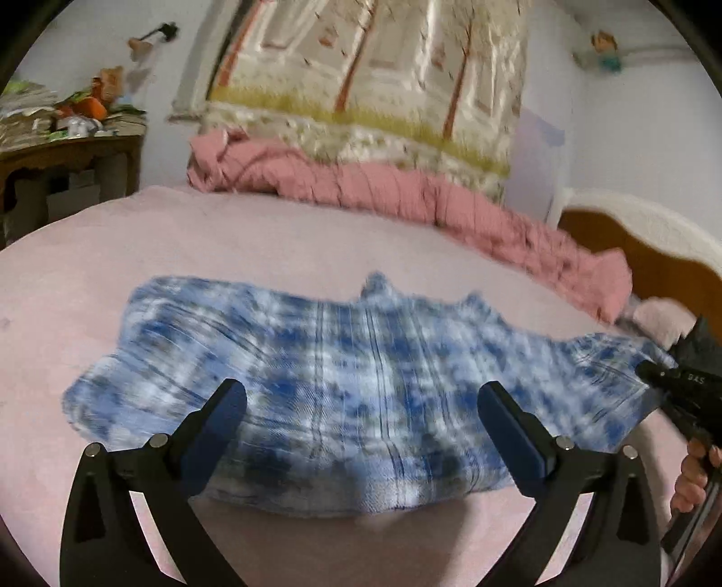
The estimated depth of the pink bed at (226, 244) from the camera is 41.5 cm.
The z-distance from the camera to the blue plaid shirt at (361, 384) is 18.5 cm.
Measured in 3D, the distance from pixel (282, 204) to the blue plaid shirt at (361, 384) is 73.8 cm.
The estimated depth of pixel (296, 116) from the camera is 102.7 cm.
